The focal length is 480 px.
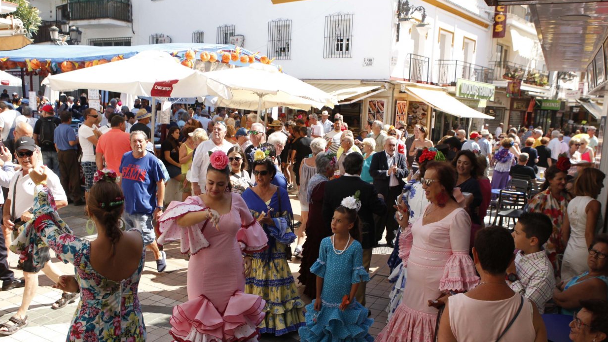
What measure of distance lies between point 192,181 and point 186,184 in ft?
3.35

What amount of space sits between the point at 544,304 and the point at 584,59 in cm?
704

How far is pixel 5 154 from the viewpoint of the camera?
5.13 metres

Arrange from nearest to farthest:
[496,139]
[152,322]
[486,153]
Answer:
[152,322] → [486,153] → [496,139]

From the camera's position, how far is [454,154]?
7.12 m

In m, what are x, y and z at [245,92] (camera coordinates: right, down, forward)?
(-1.19, -1.60, 9.85)

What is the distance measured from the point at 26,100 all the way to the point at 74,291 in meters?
18.3

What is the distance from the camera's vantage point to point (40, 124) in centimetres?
951

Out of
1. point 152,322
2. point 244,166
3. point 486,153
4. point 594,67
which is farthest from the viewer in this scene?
point 486,153

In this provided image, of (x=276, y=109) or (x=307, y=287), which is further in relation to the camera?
(x=276, y=109)

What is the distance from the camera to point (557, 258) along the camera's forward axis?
5142 millimetres

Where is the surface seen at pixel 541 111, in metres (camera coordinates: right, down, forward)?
(16.45, -4.11, 33.01)

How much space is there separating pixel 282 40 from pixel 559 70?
38.3 feet

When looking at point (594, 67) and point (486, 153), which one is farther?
point (486, 153)

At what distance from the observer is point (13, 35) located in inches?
320

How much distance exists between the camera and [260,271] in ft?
15.2

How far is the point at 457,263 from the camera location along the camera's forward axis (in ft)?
10.5

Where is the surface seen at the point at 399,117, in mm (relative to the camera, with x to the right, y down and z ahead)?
(3743, -2119, 18793)

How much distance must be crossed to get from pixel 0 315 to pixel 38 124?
230 inches

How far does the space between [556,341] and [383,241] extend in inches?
201

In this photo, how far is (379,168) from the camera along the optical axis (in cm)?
737

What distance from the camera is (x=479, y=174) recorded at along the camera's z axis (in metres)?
5.36

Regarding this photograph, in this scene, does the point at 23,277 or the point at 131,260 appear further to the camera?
the point at 23,277
